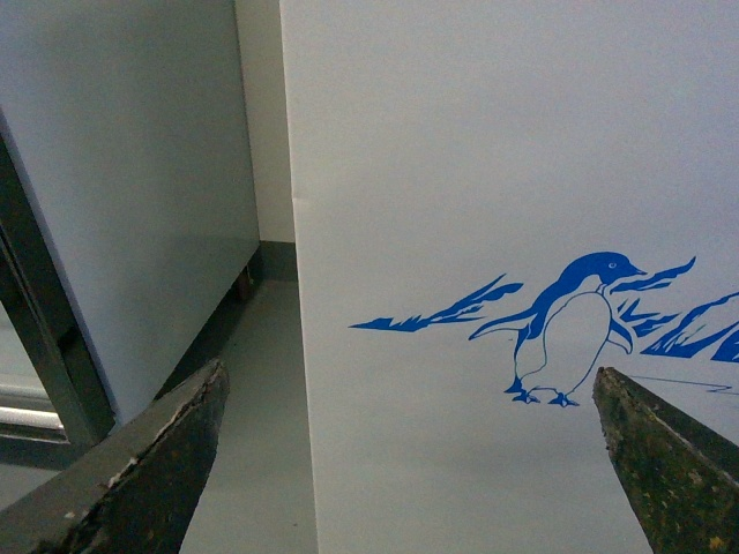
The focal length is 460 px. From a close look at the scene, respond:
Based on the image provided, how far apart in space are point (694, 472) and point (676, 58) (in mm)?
229

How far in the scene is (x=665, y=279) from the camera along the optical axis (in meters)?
0.284

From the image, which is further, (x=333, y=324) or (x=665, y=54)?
(x=333, y=324)

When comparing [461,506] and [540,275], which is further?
[461,506]

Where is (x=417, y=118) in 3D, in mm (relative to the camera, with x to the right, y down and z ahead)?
(27, -91, 253)

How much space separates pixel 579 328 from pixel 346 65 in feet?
0.743

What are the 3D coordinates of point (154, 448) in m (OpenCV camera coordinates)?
(-0.033, 0.026, 0.071)

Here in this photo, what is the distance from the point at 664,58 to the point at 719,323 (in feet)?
0.585

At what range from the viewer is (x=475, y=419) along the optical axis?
37.0 centimetres

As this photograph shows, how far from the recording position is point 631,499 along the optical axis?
0.087m

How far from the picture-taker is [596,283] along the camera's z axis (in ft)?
0.957

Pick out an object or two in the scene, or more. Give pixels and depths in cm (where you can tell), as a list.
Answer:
- plain grey cabinet [128,173]
- fridge [462,173]: 26.7 cm

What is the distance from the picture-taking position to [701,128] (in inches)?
9.41

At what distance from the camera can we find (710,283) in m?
0.286

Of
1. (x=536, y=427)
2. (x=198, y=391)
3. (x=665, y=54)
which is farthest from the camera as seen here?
(x=536, y=427)

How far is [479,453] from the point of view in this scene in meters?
0.388

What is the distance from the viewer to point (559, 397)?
0.347m

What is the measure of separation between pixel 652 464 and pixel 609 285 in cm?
23.6
